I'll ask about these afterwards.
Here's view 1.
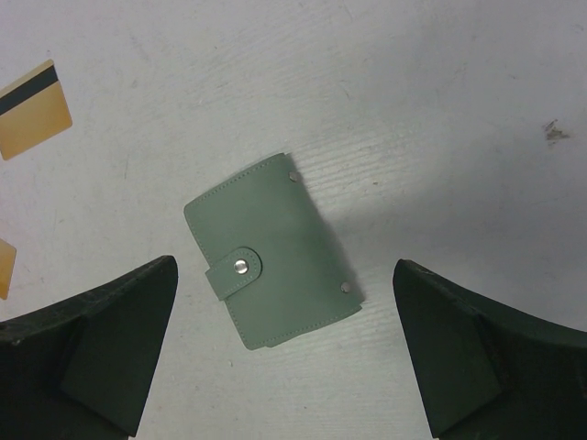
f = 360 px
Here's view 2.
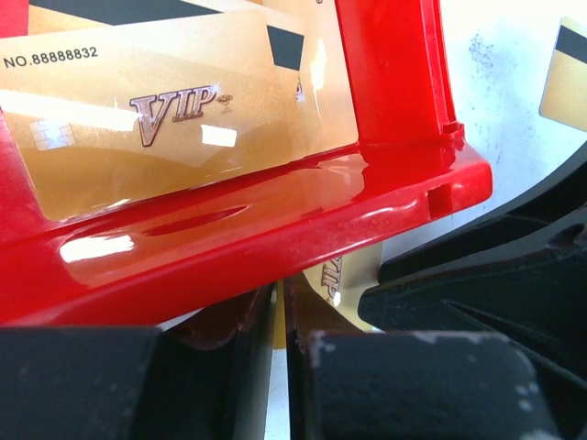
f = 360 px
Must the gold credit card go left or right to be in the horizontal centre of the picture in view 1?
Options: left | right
right
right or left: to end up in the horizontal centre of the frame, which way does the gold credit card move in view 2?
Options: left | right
left
